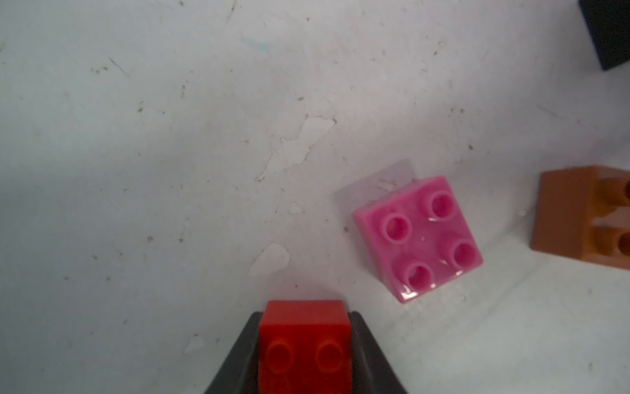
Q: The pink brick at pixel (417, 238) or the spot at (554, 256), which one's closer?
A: The pink brick at pixel (417, 238).
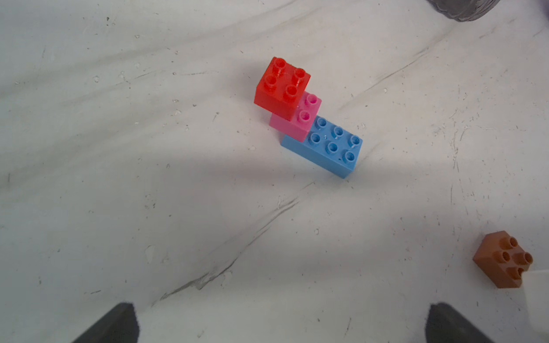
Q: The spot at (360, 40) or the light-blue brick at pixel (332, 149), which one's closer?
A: The light-blue brick at pixel (332, 149).
